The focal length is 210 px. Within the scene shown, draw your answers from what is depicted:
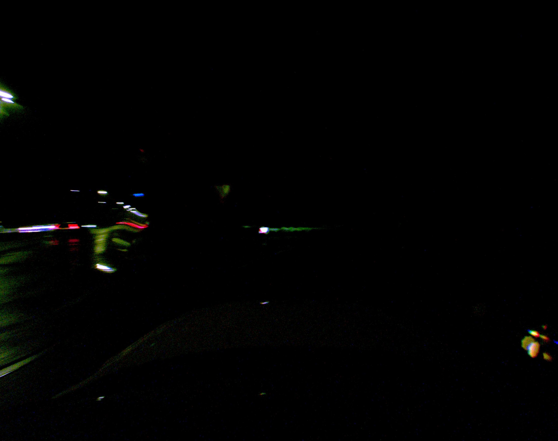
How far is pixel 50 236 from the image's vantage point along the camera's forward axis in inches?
775

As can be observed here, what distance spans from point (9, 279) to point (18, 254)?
669 centimetres

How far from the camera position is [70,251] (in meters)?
11.0

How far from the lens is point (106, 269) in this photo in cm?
644

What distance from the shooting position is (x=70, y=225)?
67.6 ft

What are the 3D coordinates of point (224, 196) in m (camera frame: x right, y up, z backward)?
(-2.54, 0.99, -9.12)

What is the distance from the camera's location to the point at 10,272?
6.52 m

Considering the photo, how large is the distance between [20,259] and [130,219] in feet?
117

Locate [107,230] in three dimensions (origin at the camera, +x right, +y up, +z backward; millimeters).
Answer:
(-4622, -293, -5512)

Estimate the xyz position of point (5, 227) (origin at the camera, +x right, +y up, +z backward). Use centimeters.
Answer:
(-2862, -86, -2154)

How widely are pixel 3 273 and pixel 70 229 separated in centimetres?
1892

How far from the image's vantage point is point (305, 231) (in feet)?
67.9

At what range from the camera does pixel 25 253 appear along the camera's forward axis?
10171 millimetres

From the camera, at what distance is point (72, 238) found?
67.1ft

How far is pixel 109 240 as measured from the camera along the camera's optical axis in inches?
213
